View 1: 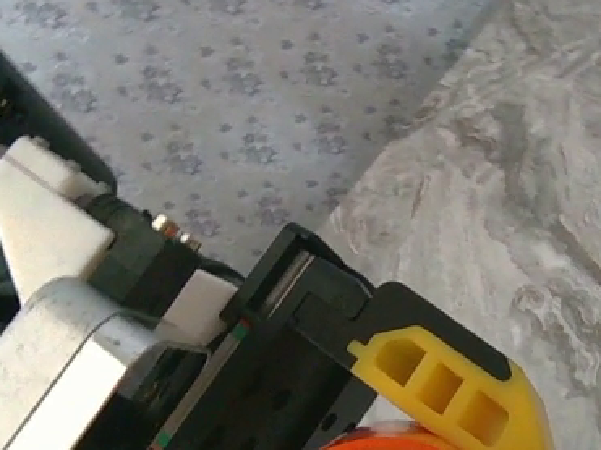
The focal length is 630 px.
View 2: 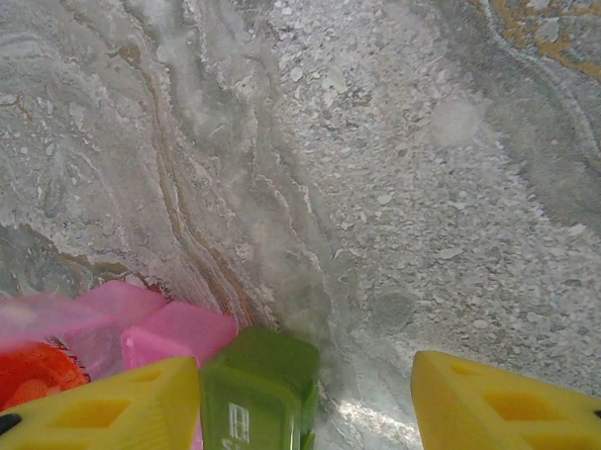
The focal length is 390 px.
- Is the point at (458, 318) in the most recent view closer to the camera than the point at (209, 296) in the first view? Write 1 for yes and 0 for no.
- 1
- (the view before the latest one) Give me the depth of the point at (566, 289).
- 43.8cm
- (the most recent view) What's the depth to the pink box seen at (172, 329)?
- 11.1cm
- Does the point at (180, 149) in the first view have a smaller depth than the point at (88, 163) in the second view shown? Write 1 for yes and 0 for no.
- 0
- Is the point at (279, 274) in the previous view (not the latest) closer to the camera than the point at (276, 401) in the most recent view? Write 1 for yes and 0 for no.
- 0
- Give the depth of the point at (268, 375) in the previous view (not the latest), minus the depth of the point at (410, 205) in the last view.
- 5.3cm
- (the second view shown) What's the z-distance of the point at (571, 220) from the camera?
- 9.3cm
